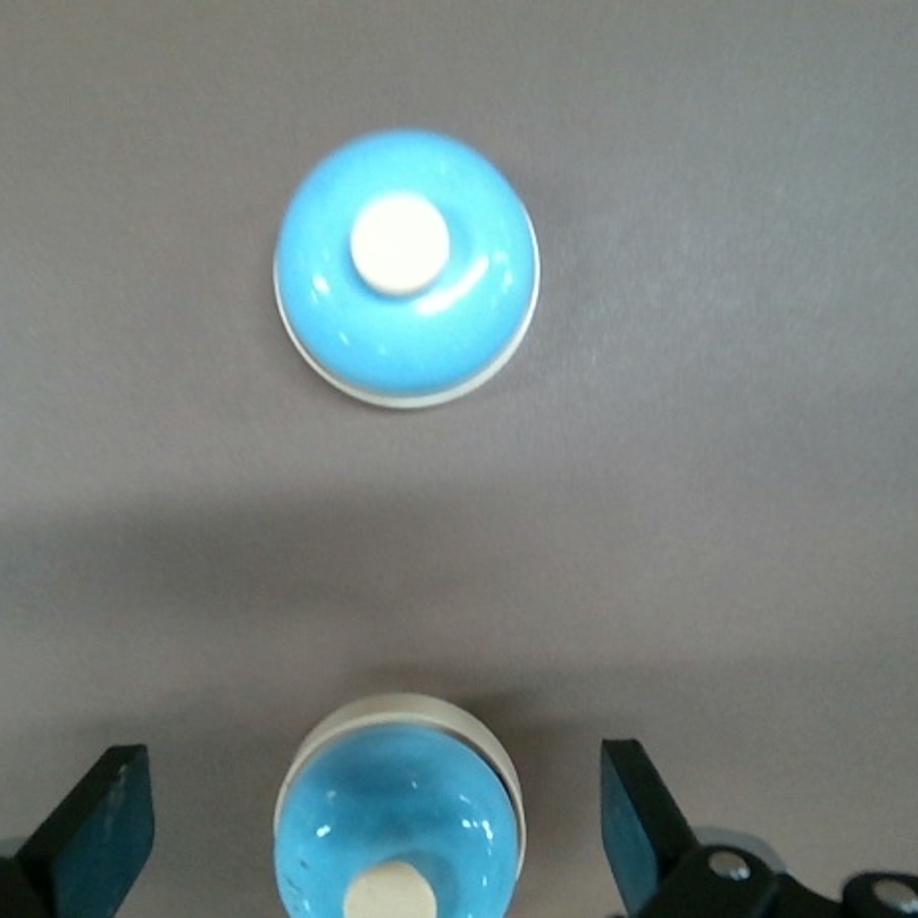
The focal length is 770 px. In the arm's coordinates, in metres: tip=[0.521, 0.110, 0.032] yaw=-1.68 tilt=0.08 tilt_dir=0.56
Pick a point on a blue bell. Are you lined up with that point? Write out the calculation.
Blue bell: pixel (398, 831)
Spot straight below the gripper: (383, 728)
Error right in the picture ≈ 0.005 m
Error up in the picture ≈ -0.016 m
Picture right, in the arm's axes = (cos(yaw), sin(yaw)) = (cos(-1.68), sin(-1.68)) = (-0.109, -0.994)
Picture up, in the arm's axes = (-sin(yaw), cos(yaw)) = (0.994, -0.109)
Move = error right · picture right + error up · picture up = 0.005 · (-0.109, -0.994) + (-0.016) · (0.994, -0.109) = (-0.016, -0.003) m
Target = tip + move = (0.521, 0.110) + (-0.016, -0.003) = (0.505, 0.107) m
Length of the move = √((-0.016)² + (-0.003)²) = 0.016 m
Lined up (within 0.02 m)? 0.016 < 0.02, so yes
